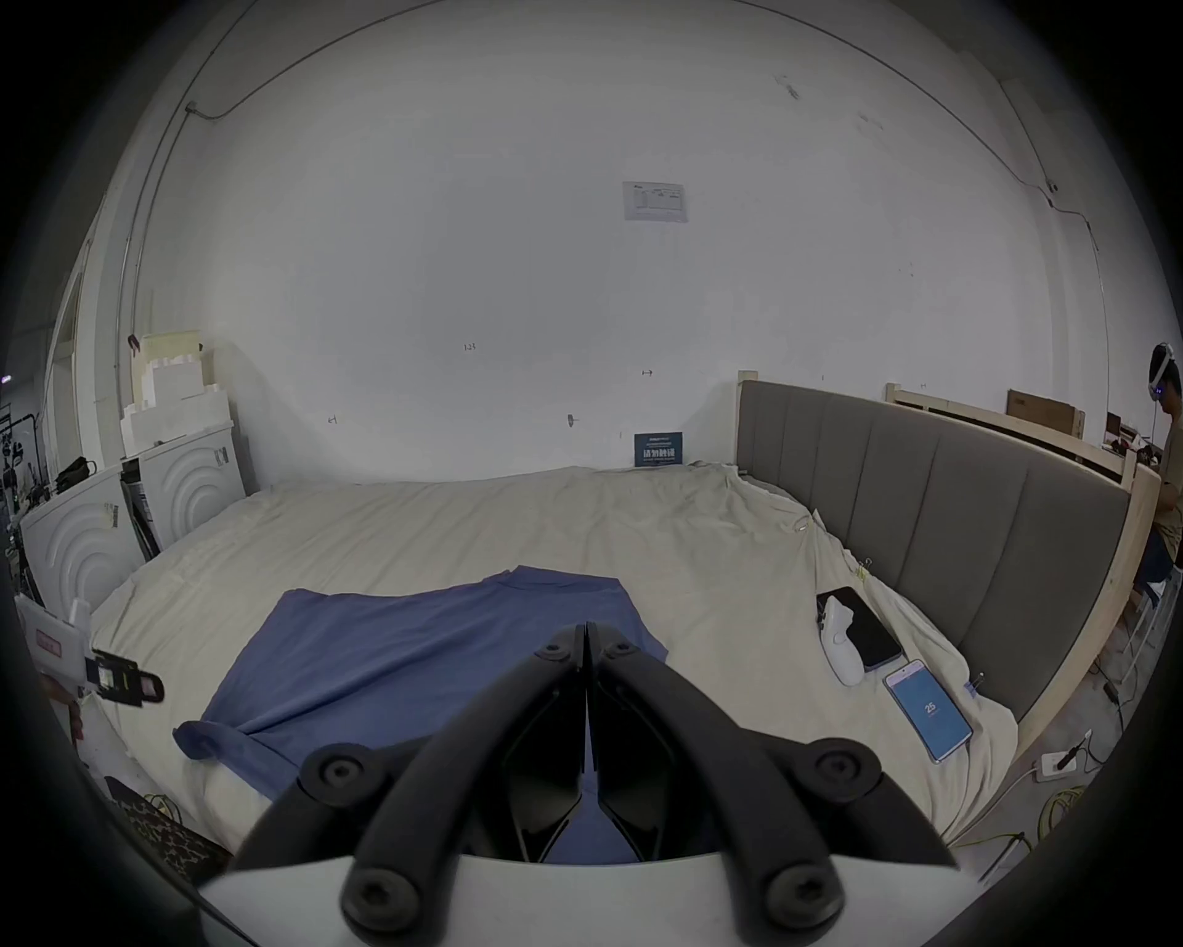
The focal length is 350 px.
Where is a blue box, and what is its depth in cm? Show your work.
Position in the image: (650, 449)
Edge pixels: (634, 450), (682, 447)
Size in pixels = sqrt((682 - 634)**2 + (450 - 447)**2) = 48 px
Physical size ~ 18.0 cm
Depth = focal length * physical size / size in pixels = 350 * 18.0 / 48 = 131.2 cm
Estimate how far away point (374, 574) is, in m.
0.595
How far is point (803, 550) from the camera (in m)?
0.581
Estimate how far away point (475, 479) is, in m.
1.269
